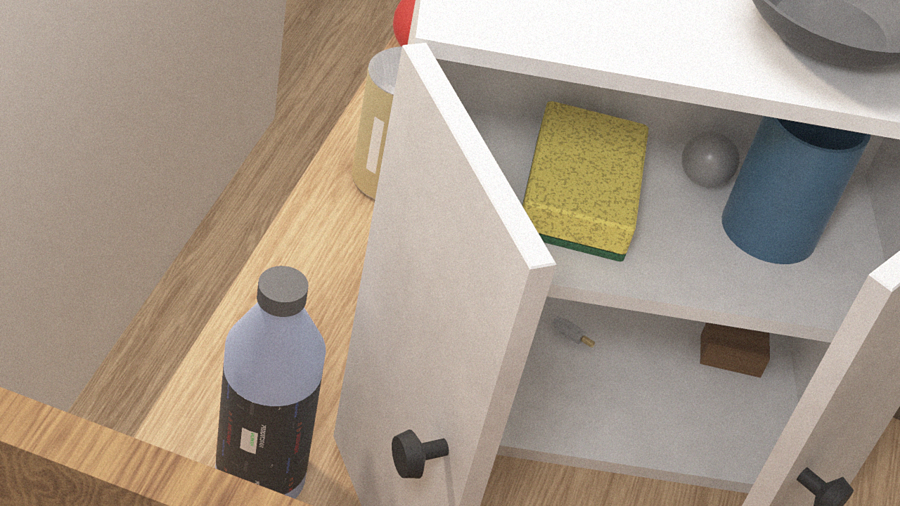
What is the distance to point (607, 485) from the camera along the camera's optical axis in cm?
100.2

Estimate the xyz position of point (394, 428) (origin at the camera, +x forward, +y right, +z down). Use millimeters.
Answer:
(858, -34, 109)

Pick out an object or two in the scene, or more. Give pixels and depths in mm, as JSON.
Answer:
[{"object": "mug", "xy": [789, 187], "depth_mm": 883}, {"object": "plug", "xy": [572, 331], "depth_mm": 1074}]

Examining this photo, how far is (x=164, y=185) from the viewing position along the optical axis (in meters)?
1.95

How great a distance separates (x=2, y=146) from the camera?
1419 mm

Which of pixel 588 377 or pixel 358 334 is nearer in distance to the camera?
pixel 358 334

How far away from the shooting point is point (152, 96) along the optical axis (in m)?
1.79

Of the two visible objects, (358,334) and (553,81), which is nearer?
(358,334)

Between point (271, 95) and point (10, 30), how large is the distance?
38.45 inches

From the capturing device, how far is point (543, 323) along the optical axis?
1.09 metres

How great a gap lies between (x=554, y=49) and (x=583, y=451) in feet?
1.16

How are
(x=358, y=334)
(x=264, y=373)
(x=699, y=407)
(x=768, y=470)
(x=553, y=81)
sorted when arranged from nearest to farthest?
1. (x=768, y=470)
2. (x=264, y=373)
3. (x=358, y=334)
4. (x=553, y=81)
5. (x=699, y=407)

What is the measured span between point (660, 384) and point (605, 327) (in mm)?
66

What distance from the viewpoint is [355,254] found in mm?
1124

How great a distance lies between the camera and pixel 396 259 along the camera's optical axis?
2.646 ft

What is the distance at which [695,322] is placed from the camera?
111.9 cm

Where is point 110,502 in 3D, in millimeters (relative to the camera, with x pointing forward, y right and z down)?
(469, -116, 85)

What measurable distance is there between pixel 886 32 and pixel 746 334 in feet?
1.06
